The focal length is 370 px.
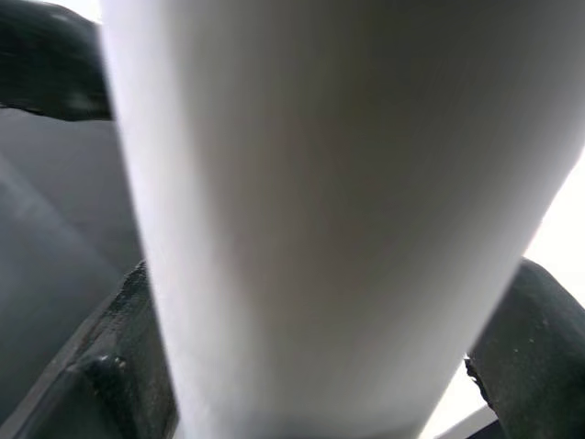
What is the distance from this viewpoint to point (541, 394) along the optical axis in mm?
64

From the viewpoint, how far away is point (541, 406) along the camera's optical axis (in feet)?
0.21

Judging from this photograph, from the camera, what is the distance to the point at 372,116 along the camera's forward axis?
0.06 meters

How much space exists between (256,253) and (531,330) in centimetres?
4.9

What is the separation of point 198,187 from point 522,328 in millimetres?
64

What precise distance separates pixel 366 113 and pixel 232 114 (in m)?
0.02

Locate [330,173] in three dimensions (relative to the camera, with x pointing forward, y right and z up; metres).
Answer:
(0.065, 0.007, 0.008)

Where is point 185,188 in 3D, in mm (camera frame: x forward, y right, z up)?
(75, -22, 6)

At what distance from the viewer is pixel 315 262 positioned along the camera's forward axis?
0.07 metres

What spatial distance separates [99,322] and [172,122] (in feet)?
0.13

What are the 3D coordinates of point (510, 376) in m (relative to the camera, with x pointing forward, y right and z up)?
(0.068, 0.040, -0.029)

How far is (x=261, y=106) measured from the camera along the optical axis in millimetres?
62

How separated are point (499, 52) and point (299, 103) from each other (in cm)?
3.5

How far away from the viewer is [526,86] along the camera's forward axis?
6.5 cm

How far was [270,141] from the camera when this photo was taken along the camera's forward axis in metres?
0.07

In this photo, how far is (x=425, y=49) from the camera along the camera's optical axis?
0.196 feet

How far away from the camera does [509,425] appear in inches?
2.75

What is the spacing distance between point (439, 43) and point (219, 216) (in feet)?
0.16
